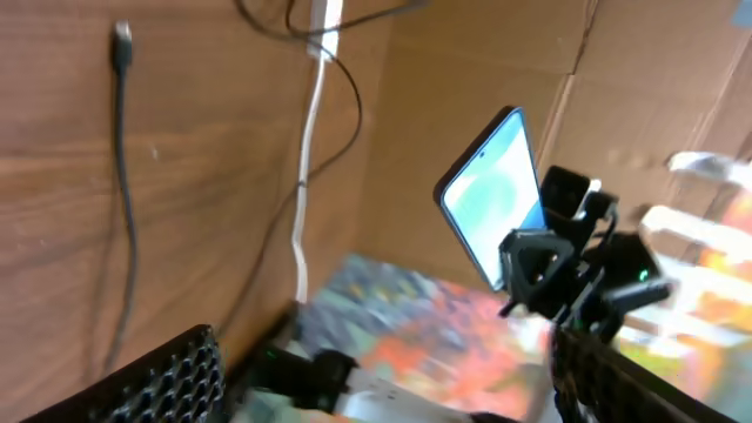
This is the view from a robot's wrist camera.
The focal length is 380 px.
Query: How far does the phone at column 487, row 197 sit to either side of the jaws? Measure in centimetres. A rough figure will do.
Result: right 7 centimetres
Query: I need the approach-axis distance from the fingertips to the phone at column 487, row 197. Measure in centimetres. A rough figure will do.
Result: 15 centimetres
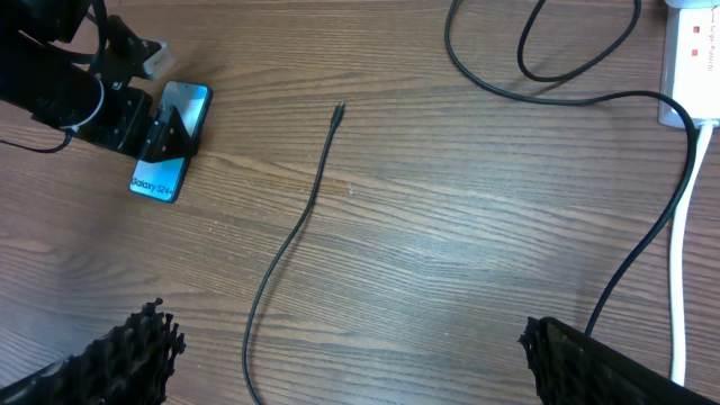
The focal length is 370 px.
Query: How far does the phone at column 155, row 181 sit to either side of the jaws? Measure in centimetres. A rough figure will do.
Result: left 26 centimetres
Query: I need the approach-axis distance from the fingertips to the phone at column 155, row 181. Measure in centimetres. A rough figure will do.
Result: 35 centimetres
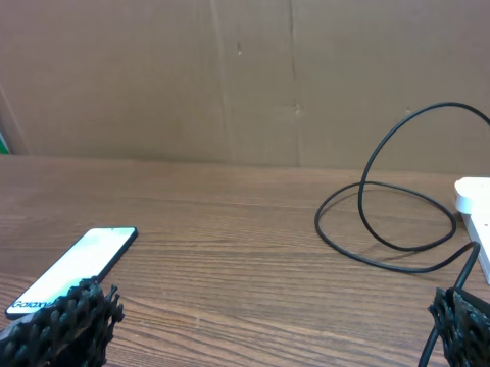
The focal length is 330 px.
Query: How far does the phone at column 87, row 261 sit to either side of the jaws? Measure in centimetres. A rough figure will do.
Result: left 24 centimetres
Query: I need the approach-axis distance from the fingertips to the phone at column 87, row 261. Measure in centimetres. A rough figure will do.
Result: 26 centimetres
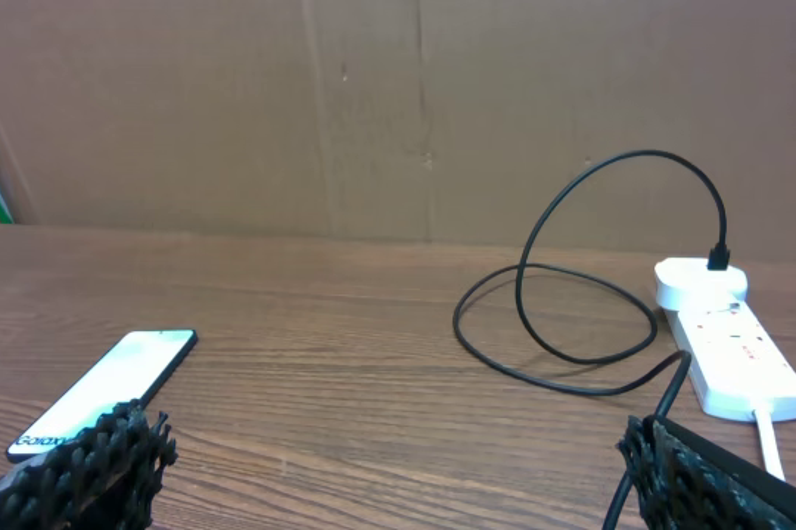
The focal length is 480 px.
Query: How far does the phone at column 134, row 367 sit to either side of the jaws? Measure in centimetres. A rough figure will do.
Result: left 24 centimetres
Query: I need the approach-axis distance from the fingertips to the phone at column 134, row 367. Measure in centimetres. A rough figure will do.
Result: 27 centimetres
